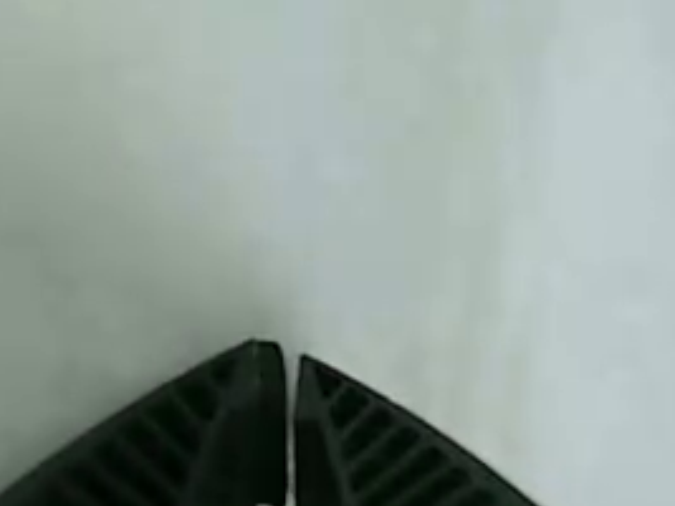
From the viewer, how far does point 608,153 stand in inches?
4.88

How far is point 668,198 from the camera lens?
126 millimetres

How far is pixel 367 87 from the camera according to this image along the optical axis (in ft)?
0.390

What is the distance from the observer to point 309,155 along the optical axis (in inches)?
4.70

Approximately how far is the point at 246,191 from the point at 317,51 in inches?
0.64

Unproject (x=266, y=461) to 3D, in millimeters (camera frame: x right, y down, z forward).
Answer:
(-7, 22, 120)

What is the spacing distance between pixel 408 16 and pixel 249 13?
1.7 cm

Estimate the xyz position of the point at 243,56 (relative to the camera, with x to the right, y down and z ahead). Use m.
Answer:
(-0.010, -0.020, 0.117)

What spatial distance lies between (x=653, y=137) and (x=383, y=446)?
46 mm

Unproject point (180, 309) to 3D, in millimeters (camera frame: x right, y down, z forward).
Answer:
(-17, 6, 120)

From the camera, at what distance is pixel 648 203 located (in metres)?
0.126

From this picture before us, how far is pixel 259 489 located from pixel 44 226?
0.115 feet

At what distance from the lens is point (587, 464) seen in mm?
132

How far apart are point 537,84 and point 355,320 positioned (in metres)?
0.032

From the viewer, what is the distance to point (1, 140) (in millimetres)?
115

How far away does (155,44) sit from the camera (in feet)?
0.378

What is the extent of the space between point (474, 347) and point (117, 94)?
0.047 m

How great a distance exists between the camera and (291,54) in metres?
0.117
